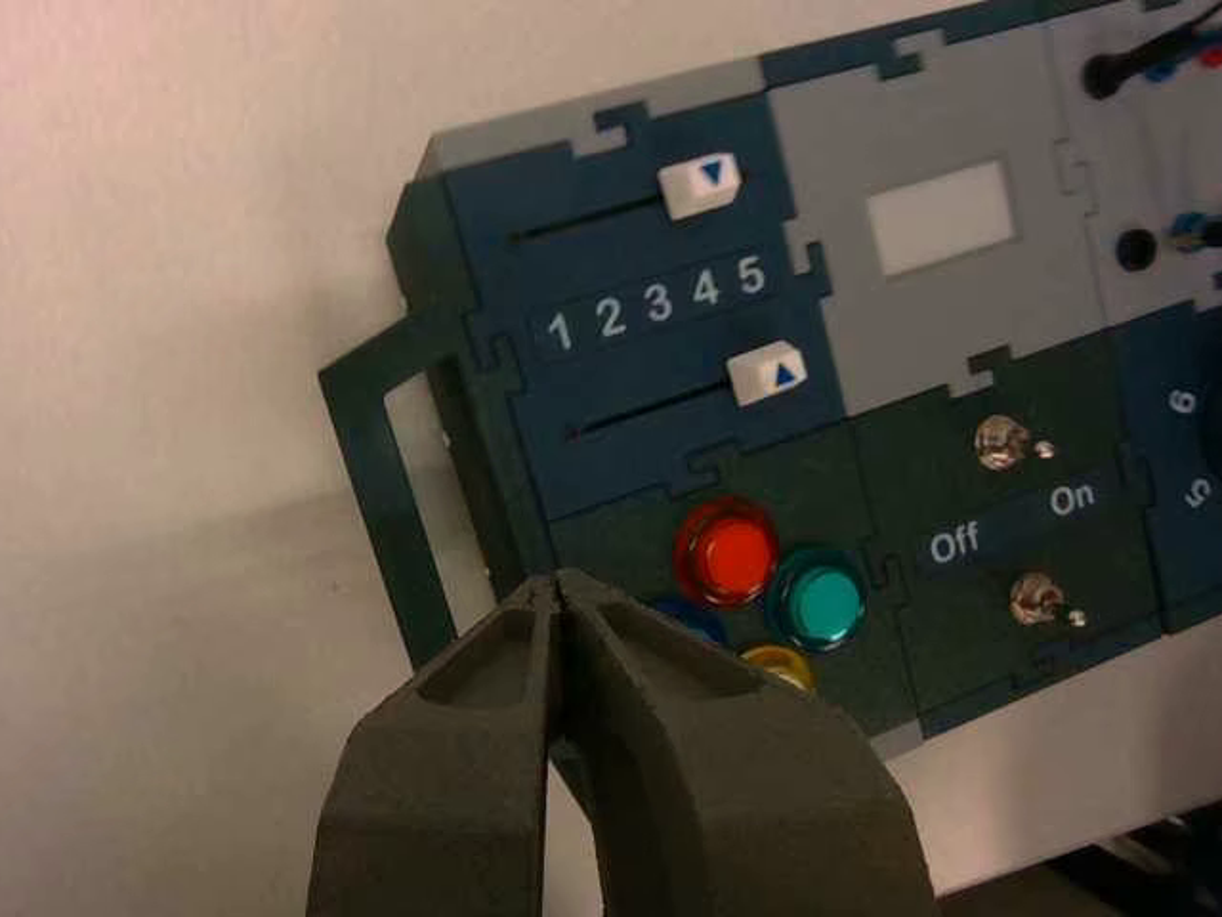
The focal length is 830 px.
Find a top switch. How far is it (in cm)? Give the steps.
Position in the image: (703, 180)
Opposite edges: (663, 196), (739, 172)
Size in the image = √((739 - 663)² + (196 - 172)²) = 80 px
Physical size ≈ 2.3 cm
Distance from the camera = focal length · physical size / size in the image = 830 · 2.3 / 80 = 23.9 cm
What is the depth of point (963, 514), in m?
0.264
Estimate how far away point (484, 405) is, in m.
0.232
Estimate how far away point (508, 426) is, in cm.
23.4
